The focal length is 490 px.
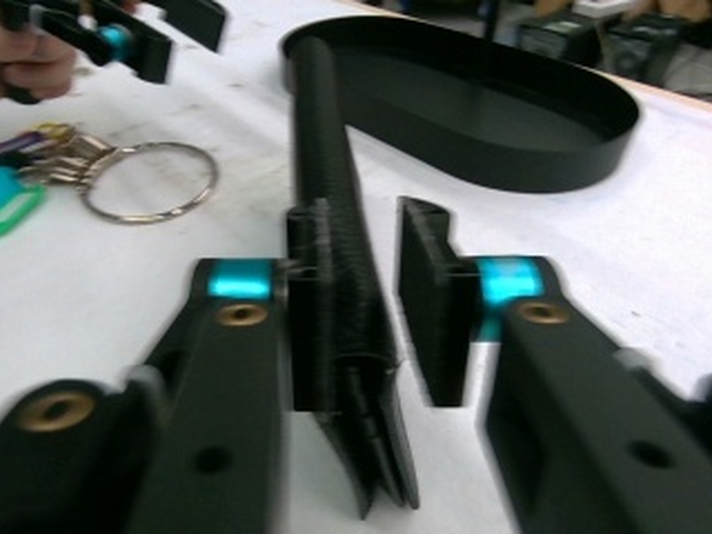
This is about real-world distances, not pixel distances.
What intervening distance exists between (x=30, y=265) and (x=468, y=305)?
24.5 centimetres

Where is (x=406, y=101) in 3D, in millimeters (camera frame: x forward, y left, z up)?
(398, -40, 135)

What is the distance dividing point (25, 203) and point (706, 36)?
111.36 inches

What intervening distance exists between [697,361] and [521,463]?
0.187m

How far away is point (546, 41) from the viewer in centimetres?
148.6

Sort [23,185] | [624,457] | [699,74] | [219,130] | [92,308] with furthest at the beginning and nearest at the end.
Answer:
1. [699,74]
2. [219,130]
3. [23,185]
4. [92,308]
5. [624,457]

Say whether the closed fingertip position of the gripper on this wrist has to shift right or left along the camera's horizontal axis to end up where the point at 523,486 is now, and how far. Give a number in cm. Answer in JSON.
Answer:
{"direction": "right", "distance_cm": 2.3}

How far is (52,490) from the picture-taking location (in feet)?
0.150

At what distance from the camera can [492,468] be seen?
17.4 cm

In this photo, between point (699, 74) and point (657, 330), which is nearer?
point (657, 330)

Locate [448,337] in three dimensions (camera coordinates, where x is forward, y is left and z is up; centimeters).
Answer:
(8.8, -1.6, -1.3)

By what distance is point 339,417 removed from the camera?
4.21 inches

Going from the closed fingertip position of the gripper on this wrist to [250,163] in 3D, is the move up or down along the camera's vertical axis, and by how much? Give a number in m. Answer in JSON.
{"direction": "up", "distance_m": 0.076}

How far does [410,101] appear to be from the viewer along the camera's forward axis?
1.305 feet

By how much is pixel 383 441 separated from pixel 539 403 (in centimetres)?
5.6

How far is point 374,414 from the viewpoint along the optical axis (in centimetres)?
10.5

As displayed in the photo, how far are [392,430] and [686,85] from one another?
2371mm

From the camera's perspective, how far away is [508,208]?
29.2cm

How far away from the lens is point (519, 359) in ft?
0.232

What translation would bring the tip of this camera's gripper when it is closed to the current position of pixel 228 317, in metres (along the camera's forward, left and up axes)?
(-0.039, 0.021, -0.001)

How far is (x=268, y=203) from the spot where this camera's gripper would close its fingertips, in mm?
188

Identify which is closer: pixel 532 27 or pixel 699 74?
pixel 532 27

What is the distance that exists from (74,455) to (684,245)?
1.001ft

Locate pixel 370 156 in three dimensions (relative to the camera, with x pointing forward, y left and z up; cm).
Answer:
(33.1, -0.9, 7.5)

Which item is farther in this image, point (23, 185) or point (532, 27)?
point (532, 27)

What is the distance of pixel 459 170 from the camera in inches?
12.21

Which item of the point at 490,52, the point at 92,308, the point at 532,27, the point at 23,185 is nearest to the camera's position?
the point at 92,308
